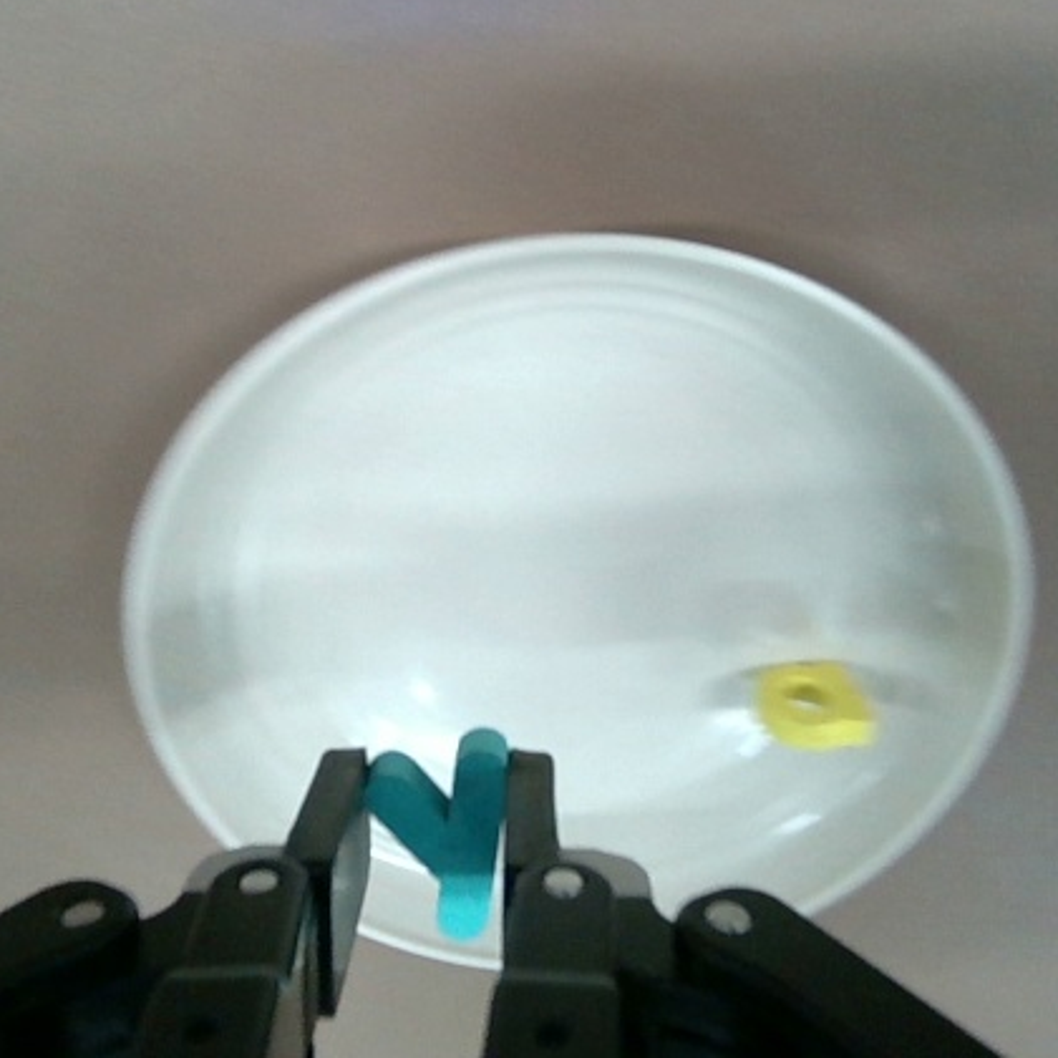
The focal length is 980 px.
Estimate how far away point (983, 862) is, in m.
0.280
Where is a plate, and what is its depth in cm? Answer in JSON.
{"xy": [540, 489], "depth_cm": 22.1}
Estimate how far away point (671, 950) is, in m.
0.111
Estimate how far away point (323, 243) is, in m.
0.203
